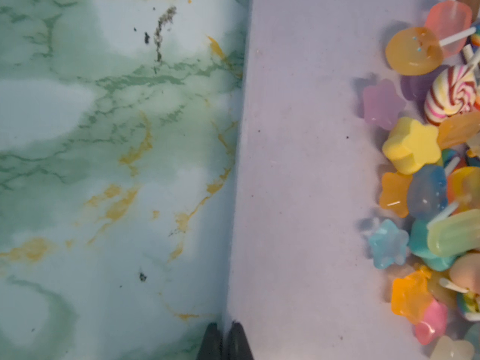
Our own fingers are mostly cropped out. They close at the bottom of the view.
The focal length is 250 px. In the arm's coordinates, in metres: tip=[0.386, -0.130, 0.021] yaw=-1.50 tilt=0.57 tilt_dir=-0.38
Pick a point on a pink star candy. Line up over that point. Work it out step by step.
Pink star candy: at (384, 105)
Where the gripper would land: (219, 337)
Offset right in the image ≈ 0.081 m
Offset up in the image ≈ 0.090 m
Image right, in the arm's axes = (cos(yaw), sin(yaw)) = (cos(-1.50), sin(-1.50)) = (0.071, -0.997)
Image up, in the arm's axes = (-sin(yaw), cos(yaw)) = (0.997, 0.071)
Move = offset right * image right + offset up * image up = 0.081 * (0.071, -0.997) + 0.090 * (0.997, 0.071) = (0.095, -0.074) m
New position = tip + move = (0.386, -0.130) + (0.095, -0.074) = (0.481, -0.204) m
Length of the move = sqrt(0.095^2 + (-0.074)^2) = 0.120 m
Lined up before moving (within 0.02 m)? 0.120 >= 0.02, so no
